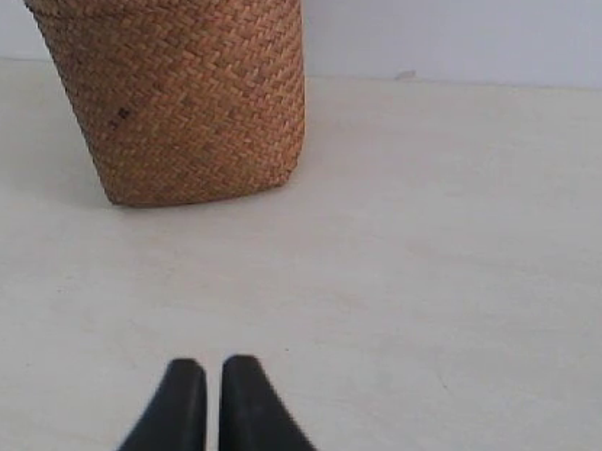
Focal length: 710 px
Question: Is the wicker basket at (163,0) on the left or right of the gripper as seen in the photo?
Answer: left

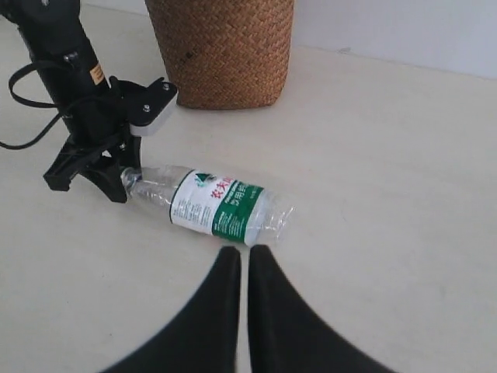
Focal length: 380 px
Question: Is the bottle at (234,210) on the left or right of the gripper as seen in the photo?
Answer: left

